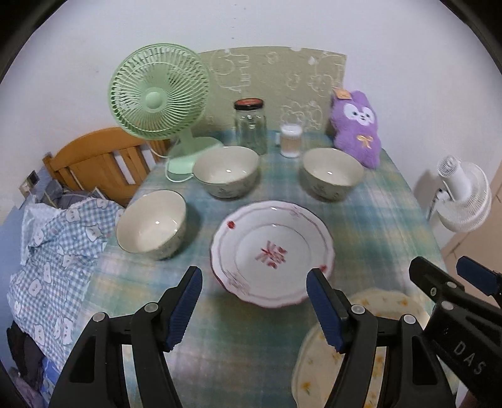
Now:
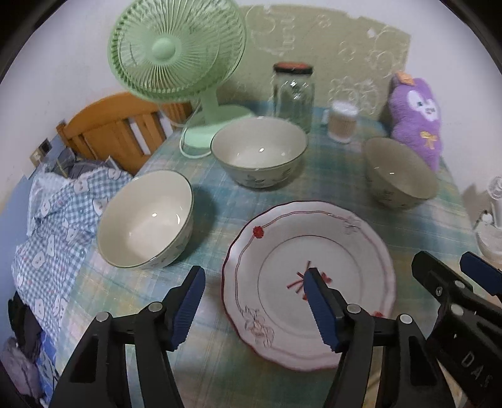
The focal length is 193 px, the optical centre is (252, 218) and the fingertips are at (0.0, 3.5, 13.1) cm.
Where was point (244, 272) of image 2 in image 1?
[224, 252]
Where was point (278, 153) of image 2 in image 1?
[240, 171]
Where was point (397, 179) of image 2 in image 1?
[334, 176]
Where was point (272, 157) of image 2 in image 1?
[236, 174]
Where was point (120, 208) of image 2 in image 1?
[131, 218]
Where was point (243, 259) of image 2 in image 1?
[223, 243]
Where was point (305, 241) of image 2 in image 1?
[265, 228]
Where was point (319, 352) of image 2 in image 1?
[283, 294]
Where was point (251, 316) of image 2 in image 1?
[232, 277]
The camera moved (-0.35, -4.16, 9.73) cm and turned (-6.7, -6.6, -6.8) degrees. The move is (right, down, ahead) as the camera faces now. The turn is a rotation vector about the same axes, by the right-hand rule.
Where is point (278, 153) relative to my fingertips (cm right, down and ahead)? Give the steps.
Same point in image 1: (240, 171)
Lens distortion: small
With the camera's turn undone = (240, 171) rotated by (6.7, 6.6, 6.8) degrees = (269, 146)
Disparity in x = 269 - 278 = -9 px, too small to triangulate
Estimated depth ≈ 26.9 cm
Right of the camera ≈ 3.8 cm
Down from the camera ≈ -9.4 cm
From the fingertips = (right, down, depth) - fingertips = (3.8, -9.4, 26.9) - (0.0, 3.5, 13.1) = (3.8, -12.9, 13.8) cm
Between the fingers? no
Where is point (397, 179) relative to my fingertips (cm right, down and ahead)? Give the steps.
Same point in image 1: (334, 176)
Lens distortion: too large to triangulate
Estimated depth ≈ 23.4 cm
Right of the camera ≈ 22.6 cm
Down from the camera ≈ -6.0 cm
From the fingertips = (right, down, depth) - fingertips = (22.6, -6.0, 23.4) - (0.0, 3.5, 13.1) = (22.6, -9.5, 10.3) cm
Between the fingers? no
